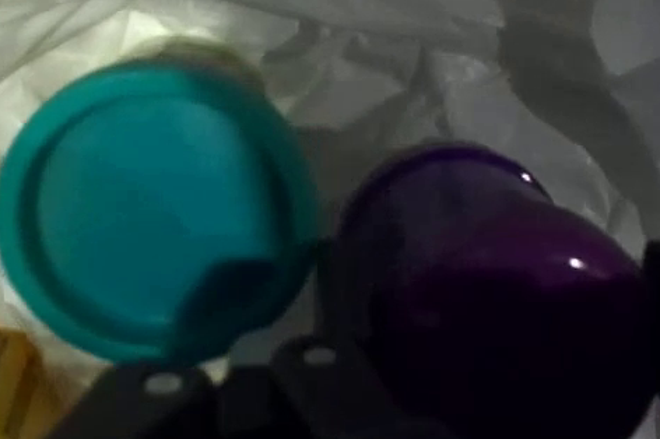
Operator: For a two-finger grasp, how wide is the teal tub @ column 157, row 213, in cm? Number only.
Robot: 5.0
